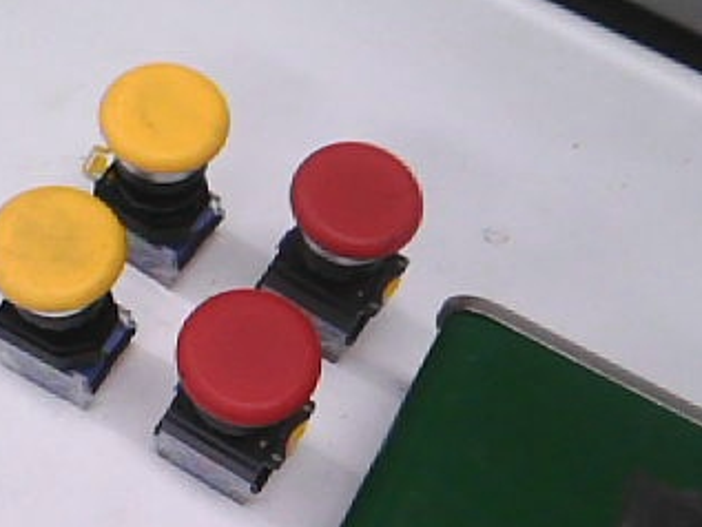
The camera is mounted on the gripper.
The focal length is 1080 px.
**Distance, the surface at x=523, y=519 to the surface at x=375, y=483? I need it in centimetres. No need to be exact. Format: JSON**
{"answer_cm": 4}

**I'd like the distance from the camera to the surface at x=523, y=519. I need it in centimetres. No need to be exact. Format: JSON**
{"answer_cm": 28}

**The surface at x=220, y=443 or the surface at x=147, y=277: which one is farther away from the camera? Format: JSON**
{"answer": "surface at x=147, y=277"}

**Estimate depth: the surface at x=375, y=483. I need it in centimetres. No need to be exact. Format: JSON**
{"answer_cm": 28}

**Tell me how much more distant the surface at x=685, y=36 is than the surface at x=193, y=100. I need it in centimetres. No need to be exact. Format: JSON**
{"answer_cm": 15}

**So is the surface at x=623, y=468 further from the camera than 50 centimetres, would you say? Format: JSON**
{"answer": false}

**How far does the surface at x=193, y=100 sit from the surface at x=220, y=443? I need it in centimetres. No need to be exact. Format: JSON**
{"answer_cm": 10}

